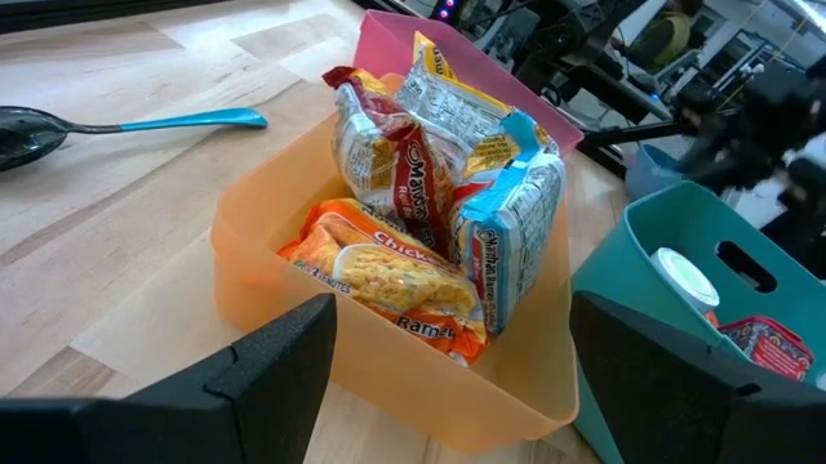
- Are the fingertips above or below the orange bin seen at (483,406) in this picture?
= Above.
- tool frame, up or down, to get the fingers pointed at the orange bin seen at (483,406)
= down
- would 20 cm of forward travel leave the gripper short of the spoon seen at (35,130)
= No.
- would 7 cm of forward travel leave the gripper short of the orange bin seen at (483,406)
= No.
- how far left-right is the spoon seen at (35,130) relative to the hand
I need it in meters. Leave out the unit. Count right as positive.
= -0.210
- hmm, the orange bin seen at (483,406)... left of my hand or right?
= right
